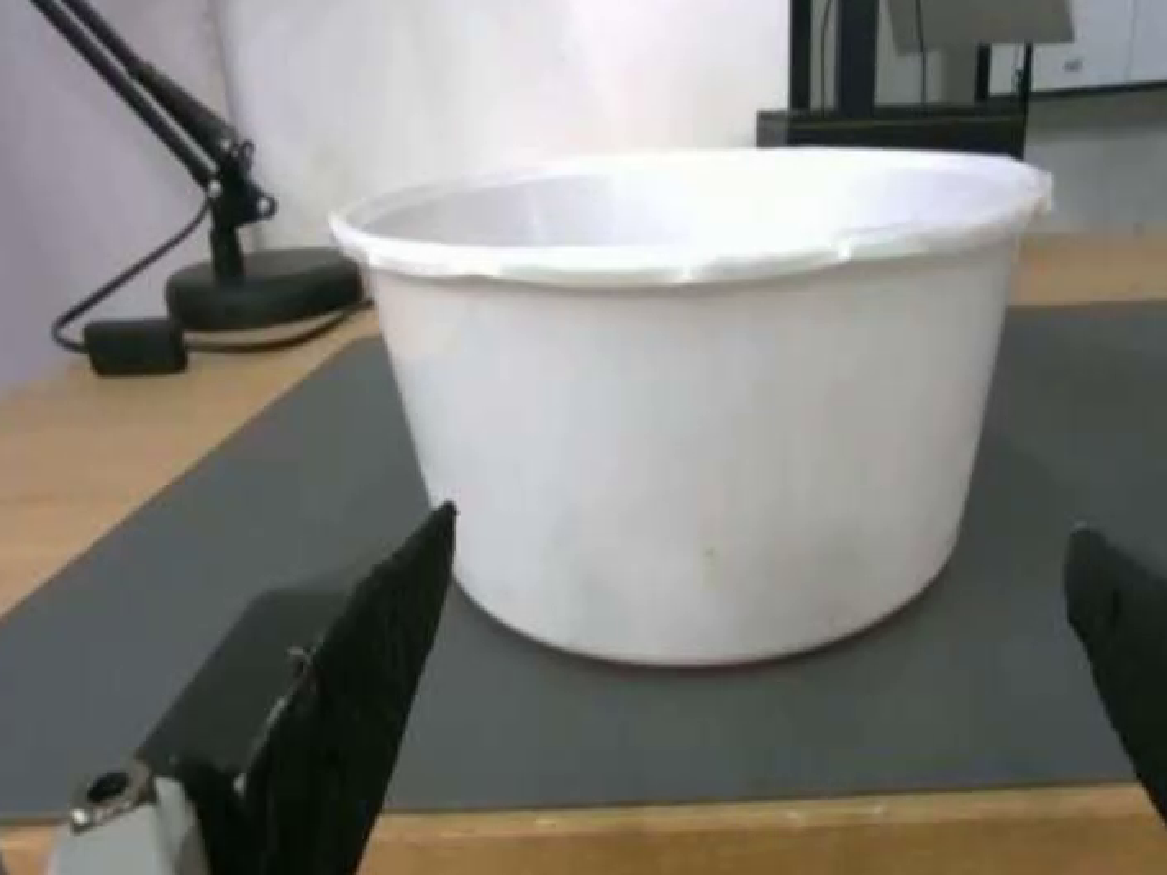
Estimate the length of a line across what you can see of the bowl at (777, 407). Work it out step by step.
True span ≈ 17.7 cm
Endpoints: (402, 407), (985, 407)
Span in pixels = 985 − 402 = 583 px
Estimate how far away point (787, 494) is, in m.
0.214
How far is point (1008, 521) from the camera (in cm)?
29.7
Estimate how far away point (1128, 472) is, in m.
0.325
